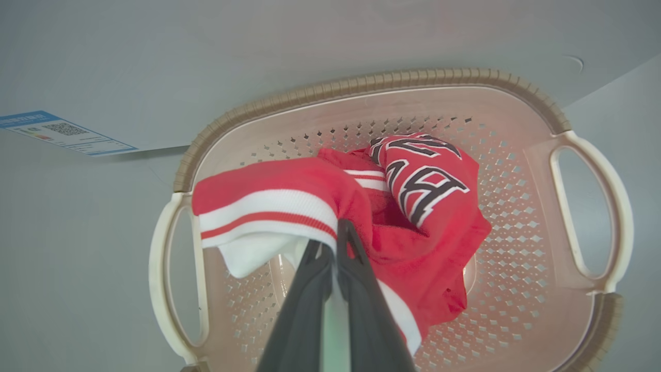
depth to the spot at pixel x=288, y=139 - 17.5cm
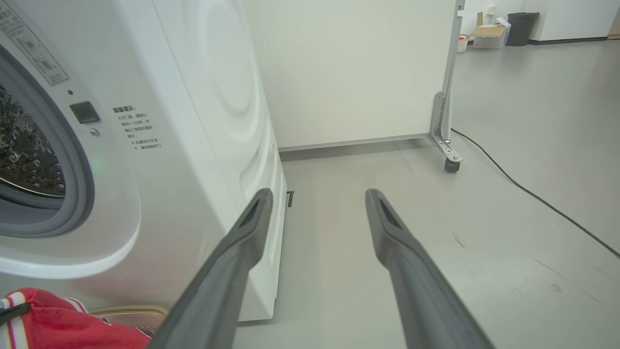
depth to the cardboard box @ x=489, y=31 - 205.2cm
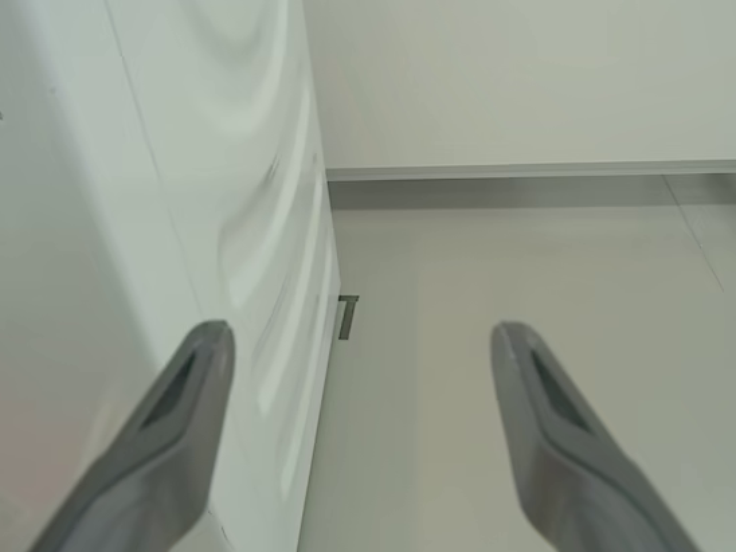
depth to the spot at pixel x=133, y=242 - 23.4cm
